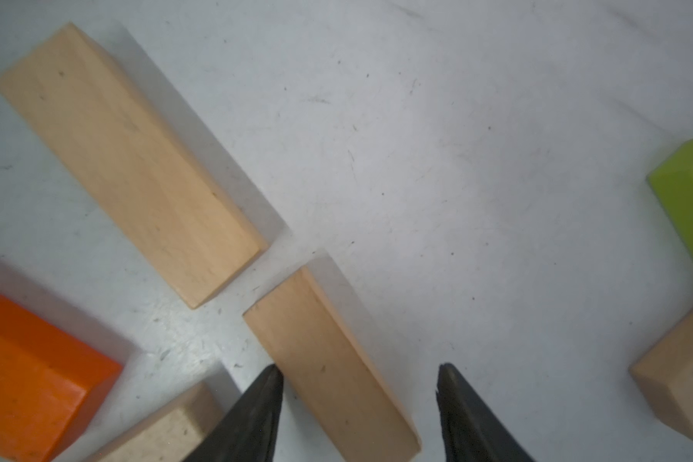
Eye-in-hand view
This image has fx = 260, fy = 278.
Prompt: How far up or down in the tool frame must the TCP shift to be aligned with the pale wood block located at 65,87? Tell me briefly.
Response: You'd move 8.9 cm up.

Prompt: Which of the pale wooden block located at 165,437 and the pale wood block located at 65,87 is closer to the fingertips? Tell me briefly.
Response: Nearer: the pale wooden block

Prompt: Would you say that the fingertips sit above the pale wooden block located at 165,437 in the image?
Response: Yes.

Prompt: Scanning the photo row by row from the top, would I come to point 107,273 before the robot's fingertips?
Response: Yes.

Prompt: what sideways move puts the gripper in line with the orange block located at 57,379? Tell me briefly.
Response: It comes to 9.3 cm left.

